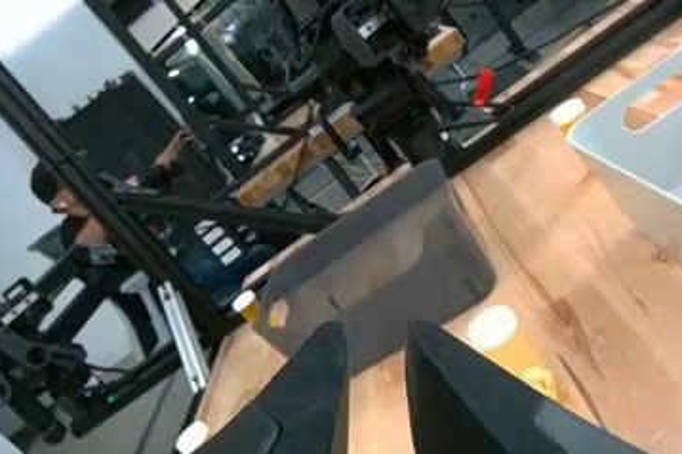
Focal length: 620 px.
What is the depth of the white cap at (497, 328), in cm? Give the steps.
True span ~ 2.5 cm
Edge pixels: (469, 328), (517, 328)
Apparent span = 517 - 469 = 48 px
Distance from the camera = focal length * true span / apparent span = 620 * 2.5 / 48 = 32.3 cm
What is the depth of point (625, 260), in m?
0.39
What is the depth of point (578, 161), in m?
0.55
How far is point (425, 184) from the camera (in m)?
0.56
